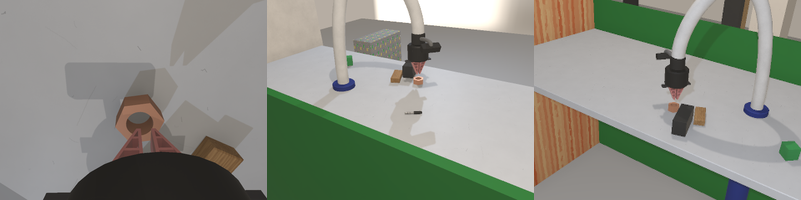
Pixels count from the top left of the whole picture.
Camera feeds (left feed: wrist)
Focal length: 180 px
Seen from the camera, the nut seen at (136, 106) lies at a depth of 154 mm.
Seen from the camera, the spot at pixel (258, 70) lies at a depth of 166 mm.
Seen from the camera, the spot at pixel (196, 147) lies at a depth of 200 mm.
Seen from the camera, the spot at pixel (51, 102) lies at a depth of 172 mm.
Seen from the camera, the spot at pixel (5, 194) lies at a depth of 1400 mm.
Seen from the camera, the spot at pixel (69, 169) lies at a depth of 206 mm.
